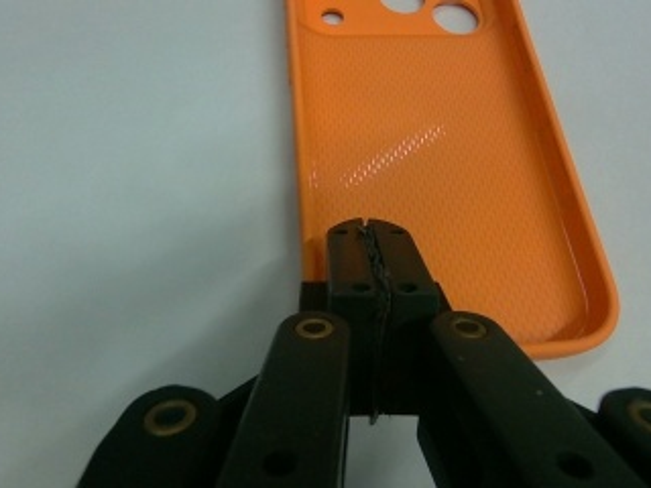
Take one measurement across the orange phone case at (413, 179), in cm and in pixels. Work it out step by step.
Physical span ~ 7.3 cm
Endpoints: (300, 187), (574, 168)
Span in pixels = sqrt((574 - 300)**2 + (187 - 168)**2) = 275 px
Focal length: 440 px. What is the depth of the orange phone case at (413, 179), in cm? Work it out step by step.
Distance from the camera = focal length * physical span / span in pixels = 440 * 7.3 / 275 = 11.7 cm
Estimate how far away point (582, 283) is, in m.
0.115
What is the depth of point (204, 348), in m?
0.102
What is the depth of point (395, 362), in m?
0.072
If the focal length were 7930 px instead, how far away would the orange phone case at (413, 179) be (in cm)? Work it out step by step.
Distance from the camera = focal length * physical span / span in pixels = 7930 * 7.3 / 275 = 210.5 cm
